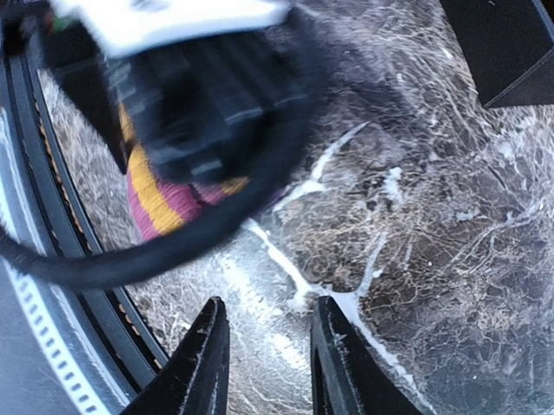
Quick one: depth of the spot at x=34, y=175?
Somewhere near 20.0 centimetres.
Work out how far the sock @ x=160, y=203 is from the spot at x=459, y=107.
17.2 centimetres or so.
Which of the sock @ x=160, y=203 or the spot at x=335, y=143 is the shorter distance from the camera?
The sock @ x=160, y=203 is closer to the camera.
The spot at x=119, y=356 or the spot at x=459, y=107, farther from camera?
The spot at x=119, y=356, it's more distant.
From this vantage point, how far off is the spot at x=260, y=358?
I'd say 15.7 centimetres.
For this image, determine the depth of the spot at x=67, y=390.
It's 18.1 centimetres away.
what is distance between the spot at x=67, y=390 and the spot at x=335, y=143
Just about 28.4 centimetres.
